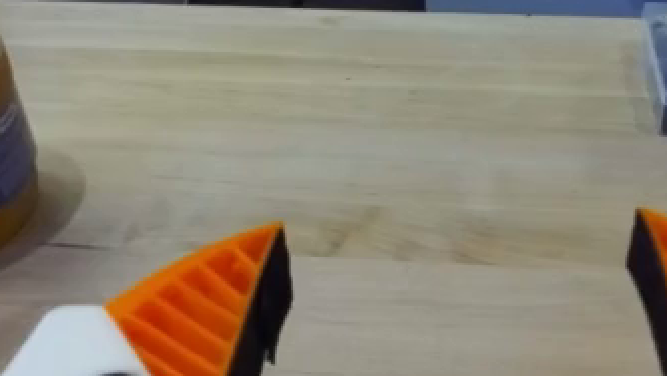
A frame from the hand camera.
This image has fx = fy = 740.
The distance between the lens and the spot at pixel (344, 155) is 0.490 meters.
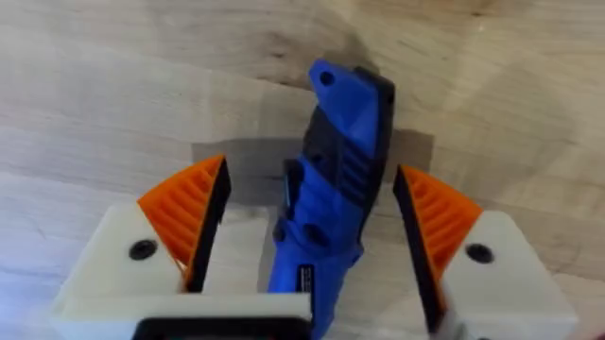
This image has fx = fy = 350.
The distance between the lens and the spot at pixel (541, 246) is 0.246 meters.
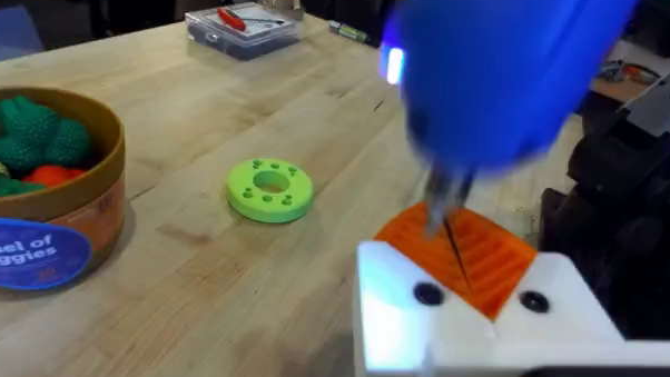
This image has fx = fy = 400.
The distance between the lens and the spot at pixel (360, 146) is 0.561 meters.
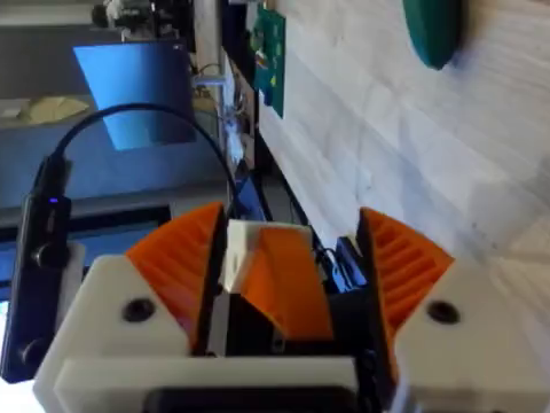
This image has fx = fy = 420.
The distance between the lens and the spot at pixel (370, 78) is 0.400 meters.
